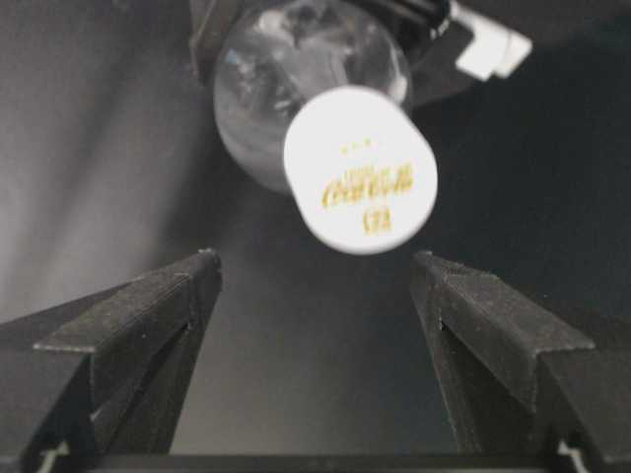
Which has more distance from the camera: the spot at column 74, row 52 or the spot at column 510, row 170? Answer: the spot at column 510, row 170
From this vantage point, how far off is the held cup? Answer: No held cup in view, so I can't say.
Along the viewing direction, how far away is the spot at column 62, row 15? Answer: about 30.3 cm
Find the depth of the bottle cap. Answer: about 14.4 cm
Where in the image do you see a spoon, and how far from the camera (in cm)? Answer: I can't spot any spoon.
